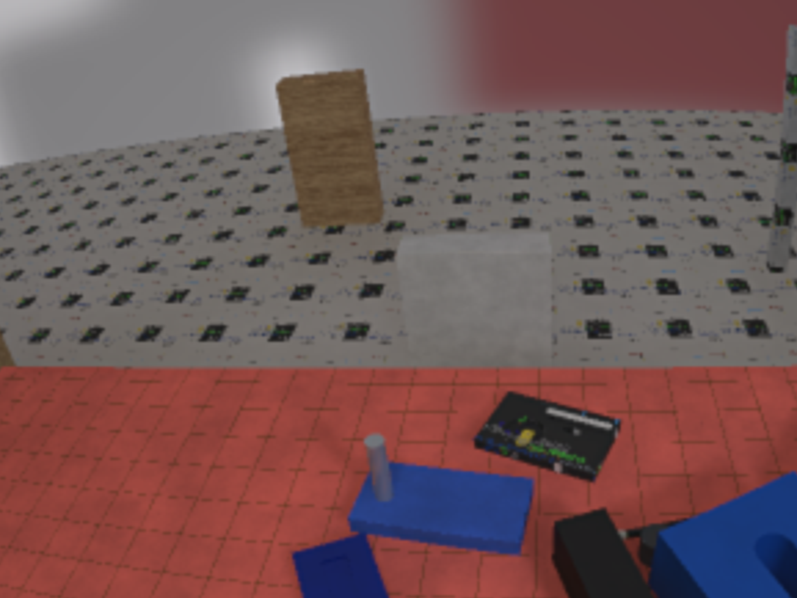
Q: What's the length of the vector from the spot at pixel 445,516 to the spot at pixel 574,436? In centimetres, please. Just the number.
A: 16.5
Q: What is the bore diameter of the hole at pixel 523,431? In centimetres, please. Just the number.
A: 4.2
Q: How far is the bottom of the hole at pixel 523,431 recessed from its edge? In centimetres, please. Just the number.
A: 0.6
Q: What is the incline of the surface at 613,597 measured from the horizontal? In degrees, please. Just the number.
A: 0
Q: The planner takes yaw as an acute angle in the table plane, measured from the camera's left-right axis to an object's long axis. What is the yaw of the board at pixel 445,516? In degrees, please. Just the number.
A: 17
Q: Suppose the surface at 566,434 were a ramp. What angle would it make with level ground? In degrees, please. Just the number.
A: 1
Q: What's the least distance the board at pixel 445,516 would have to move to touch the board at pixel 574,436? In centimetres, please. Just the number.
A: 3.3
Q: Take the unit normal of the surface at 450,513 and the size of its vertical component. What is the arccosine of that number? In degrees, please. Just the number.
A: 0
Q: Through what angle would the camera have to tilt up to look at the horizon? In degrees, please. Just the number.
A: 31
